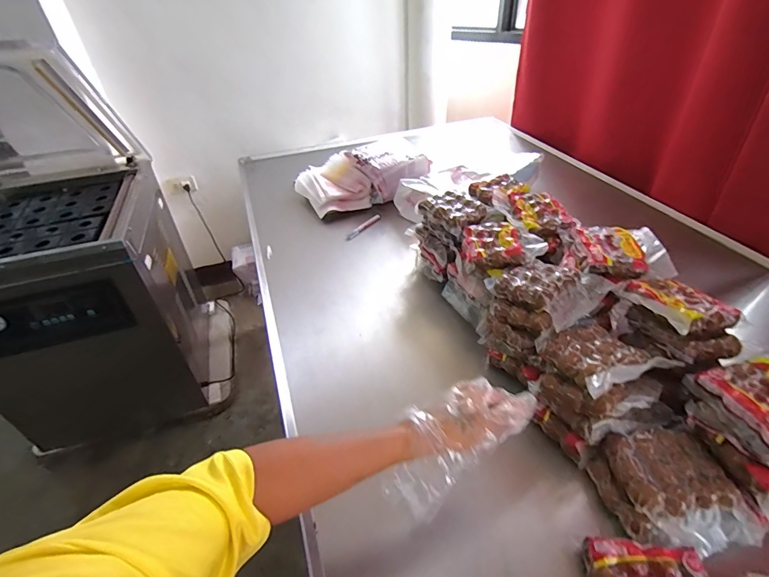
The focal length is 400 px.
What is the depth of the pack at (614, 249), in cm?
67.5
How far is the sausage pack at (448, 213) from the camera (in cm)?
81.1
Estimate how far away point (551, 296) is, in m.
0.609
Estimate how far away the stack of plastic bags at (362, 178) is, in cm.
117.8
